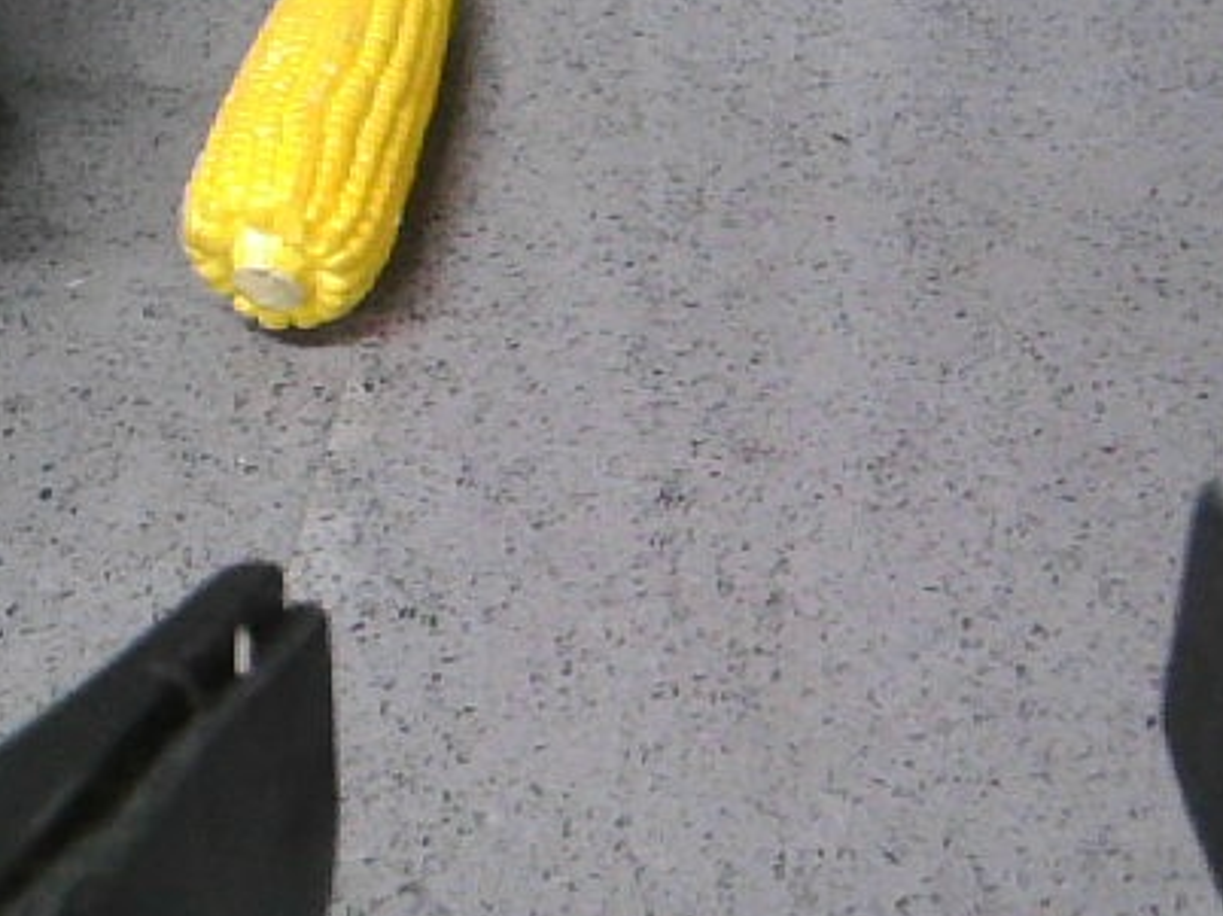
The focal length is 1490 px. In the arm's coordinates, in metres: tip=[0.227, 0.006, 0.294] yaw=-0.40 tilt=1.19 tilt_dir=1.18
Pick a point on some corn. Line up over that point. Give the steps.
Corn: at (299, 190)
Going straight down, the gripper lands: below the image
Gap right in the image ≈ -0.109 m
Gap up in the image ≈ 0.211 m
Image right, in the arm's axes = (cos(yaw), sin(yaw)) = (cos(-0.40), sin(-0.40)) = (0.921, -0.389)
Image up, in the arm's axes = (-sin(yaw), cos(yaw)) = (0.389, 0.921)
Move = gap right · image right + gap up · image up = -0.109 · (0.921, -0.389) + 0.211 · (0.389, 0.921) = (-0.018, 0.237) m
New position = tip + move = (0.227, 0.006) + (-0.018, 0.237) = (0.209, 0.243) m
Length of the move = √((-0.018)² + 0.237²) = 0.238 m
Lined up to begin with (within 0.02 m)? 0.238 ≥ 0.02, so no
